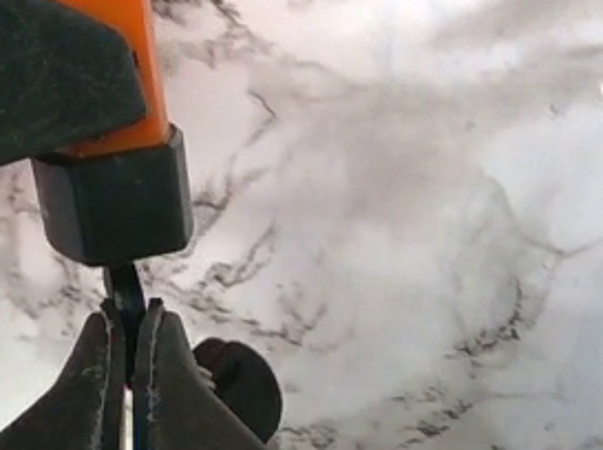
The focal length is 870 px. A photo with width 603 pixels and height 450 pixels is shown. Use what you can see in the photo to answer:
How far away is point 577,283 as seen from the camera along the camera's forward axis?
17.4 cm

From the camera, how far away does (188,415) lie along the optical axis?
0.321ft

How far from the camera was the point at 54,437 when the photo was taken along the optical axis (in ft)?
0.292

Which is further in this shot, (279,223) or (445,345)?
(279,223)

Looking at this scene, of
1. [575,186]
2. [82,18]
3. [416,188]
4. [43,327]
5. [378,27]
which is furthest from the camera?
[43,327]

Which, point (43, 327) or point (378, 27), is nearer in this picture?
point (378, 27)

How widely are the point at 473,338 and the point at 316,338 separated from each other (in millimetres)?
43

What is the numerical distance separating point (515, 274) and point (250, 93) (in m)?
0.111

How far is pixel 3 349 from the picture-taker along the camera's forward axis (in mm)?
323

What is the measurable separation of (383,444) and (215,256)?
0.269 ft

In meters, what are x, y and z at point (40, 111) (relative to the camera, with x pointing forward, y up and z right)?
(0.107, 0.015, -0.033)

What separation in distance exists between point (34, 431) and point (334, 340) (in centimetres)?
12.5

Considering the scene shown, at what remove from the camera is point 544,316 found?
6.93 inches

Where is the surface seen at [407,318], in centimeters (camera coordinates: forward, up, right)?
(19.8, -2.1, 2.3)

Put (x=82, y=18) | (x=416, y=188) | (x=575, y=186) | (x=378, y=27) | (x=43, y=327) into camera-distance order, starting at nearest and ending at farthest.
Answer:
1. (x=82, y=18)
2. (x=575, y=186)
3. (x=416, y=188)
4. (x=378, y=27)
5. (x=43, y=327)

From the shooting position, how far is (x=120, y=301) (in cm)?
14.0

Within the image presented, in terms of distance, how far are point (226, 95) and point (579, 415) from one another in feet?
0.490

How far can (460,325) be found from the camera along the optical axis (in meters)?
0.188

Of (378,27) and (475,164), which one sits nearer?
(475,164)

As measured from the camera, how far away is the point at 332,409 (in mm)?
205

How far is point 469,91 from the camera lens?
0.206 m

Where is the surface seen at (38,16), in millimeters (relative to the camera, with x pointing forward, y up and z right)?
(106, 26, -33)

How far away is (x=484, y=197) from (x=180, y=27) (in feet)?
0.494
